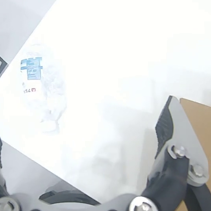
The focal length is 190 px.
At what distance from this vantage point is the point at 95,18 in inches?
17.42

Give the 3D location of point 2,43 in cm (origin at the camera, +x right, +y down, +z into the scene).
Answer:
(-60.6, -36.2, 101.5)

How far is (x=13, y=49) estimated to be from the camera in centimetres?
101.9

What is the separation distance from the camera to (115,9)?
451 mm

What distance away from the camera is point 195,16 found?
474 millimetres

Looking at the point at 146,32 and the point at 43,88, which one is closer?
the point at 43,88

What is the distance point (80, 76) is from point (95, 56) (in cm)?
5.9

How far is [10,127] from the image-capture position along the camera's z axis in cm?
38.0

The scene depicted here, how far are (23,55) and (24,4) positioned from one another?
891mm

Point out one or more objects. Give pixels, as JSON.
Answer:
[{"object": "crumpled clear plastic bottle", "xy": [40, 87]}]

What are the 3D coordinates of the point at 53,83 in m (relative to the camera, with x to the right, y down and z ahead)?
(-0.106, -0.045, 0.375)

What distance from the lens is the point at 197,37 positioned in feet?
1.535

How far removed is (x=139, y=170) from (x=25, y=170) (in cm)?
78.2

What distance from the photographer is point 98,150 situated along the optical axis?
403 millimetres

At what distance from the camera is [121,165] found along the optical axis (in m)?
0.404

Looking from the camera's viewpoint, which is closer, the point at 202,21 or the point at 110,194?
the point at 110,194

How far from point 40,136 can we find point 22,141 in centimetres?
3.9

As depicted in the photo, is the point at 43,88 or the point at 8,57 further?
the point at 8,57
